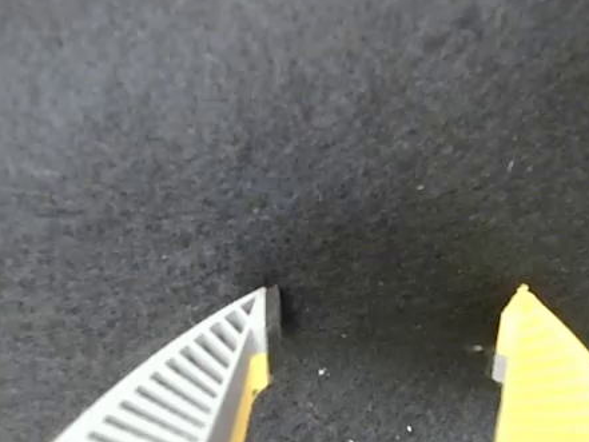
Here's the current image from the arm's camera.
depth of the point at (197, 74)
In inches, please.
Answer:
3.7 inches.
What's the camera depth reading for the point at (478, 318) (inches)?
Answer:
4.3 inches.
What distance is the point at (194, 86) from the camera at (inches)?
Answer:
3.7 inches.
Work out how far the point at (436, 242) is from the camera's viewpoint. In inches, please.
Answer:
4.1 inches.
